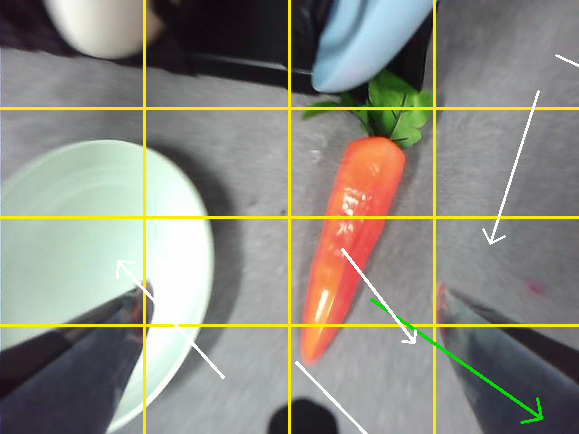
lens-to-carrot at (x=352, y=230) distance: 24.0 centimeters.
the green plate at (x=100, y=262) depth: 30.0 centimeters.
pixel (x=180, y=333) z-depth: 26.4 centimeters.
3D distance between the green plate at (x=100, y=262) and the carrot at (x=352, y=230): 18.8 centimeters.
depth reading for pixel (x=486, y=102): 27.2 centimeters.
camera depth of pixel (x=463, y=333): 11.5 centimeters.
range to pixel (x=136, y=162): 29.8 centimeters.
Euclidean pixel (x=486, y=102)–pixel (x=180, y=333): 25.1 centimeters.
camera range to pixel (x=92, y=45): 25.3 centimeters.
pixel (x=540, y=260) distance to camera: 23.9 centimeters.
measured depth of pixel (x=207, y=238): 26.4 centimeters.
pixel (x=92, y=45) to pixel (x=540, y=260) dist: 29.9 centimeters.
